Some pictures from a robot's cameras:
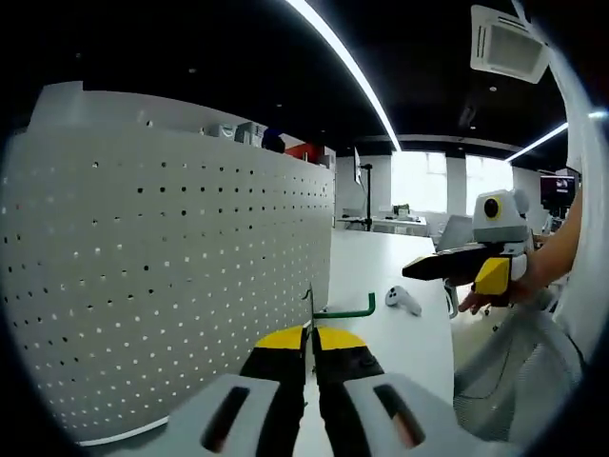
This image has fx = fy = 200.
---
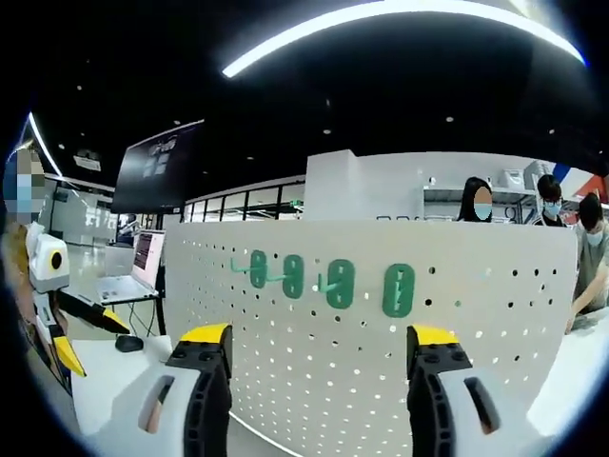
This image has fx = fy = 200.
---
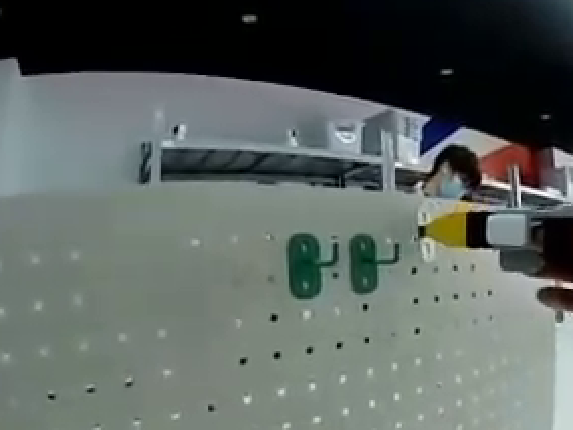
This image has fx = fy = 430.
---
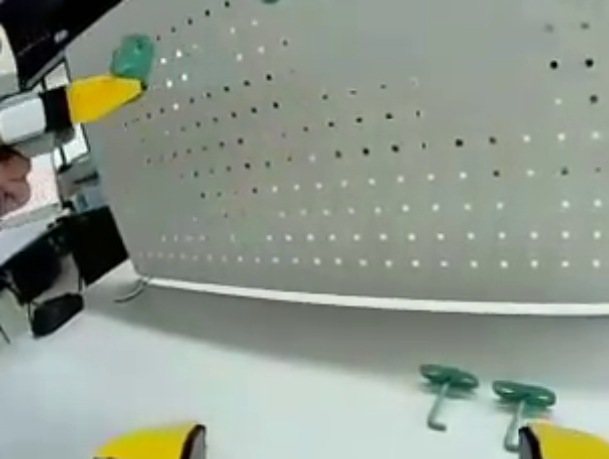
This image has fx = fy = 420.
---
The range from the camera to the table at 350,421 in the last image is two hundred seventy-nine millimetres.
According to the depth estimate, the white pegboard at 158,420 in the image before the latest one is two hundred thirty-eight millimetres from the camera.
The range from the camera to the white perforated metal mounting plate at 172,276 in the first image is one hundred eighty millimetres.
